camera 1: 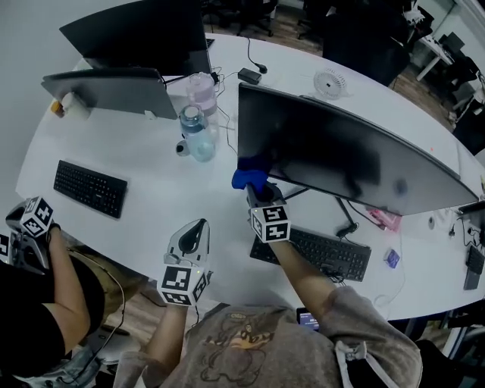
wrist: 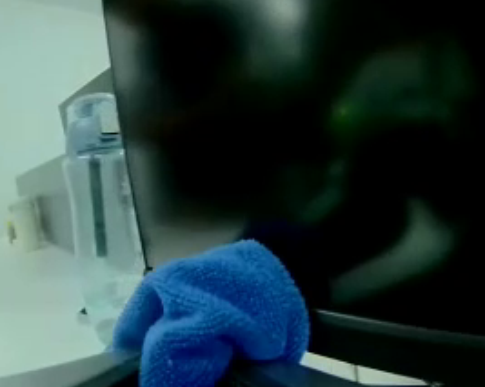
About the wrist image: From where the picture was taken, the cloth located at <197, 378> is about 7.4 cm away.
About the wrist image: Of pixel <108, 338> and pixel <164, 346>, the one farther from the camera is pixel <108, 338>.
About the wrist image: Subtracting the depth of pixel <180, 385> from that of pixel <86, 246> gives 15.0 cm.
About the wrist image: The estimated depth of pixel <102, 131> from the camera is 21.2 cm.
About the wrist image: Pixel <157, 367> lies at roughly 7.3 cm from the camera.
